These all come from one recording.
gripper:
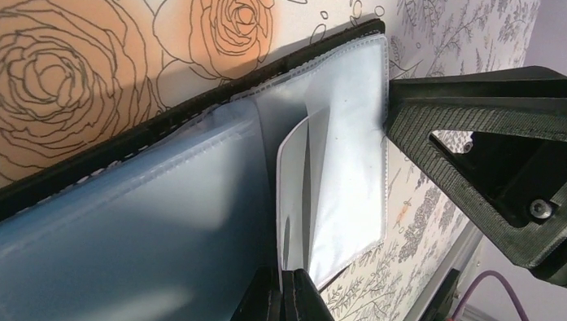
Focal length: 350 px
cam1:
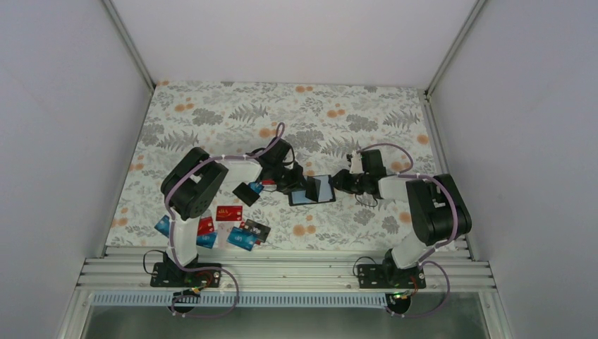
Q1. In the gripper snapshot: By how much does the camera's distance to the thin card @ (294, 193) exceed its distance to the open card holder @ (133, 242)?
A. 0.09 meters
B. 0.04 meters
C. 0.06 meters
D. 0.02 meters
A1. B

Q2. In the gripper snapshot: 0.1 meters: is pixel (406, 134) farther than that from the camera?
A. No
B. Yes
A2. B

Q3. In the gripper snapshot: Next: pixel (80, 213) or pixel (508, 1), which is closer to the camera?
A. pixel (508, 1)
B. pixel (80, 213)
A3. B

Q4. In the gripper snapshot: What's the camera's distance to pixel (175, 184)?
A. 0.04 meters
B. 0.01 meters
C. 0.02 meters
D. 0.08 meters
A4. D

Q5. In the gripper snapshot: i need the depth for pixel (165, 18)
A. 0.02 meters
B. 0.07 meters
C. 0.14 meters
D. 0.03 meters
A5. B

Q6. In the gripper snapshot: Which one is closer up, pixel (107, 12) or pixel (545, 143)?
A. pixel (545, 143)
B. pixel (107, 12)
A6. B

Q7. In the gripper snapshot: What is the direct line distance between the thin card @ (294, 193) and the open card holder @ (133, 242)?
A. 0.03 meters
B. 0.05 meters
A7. B

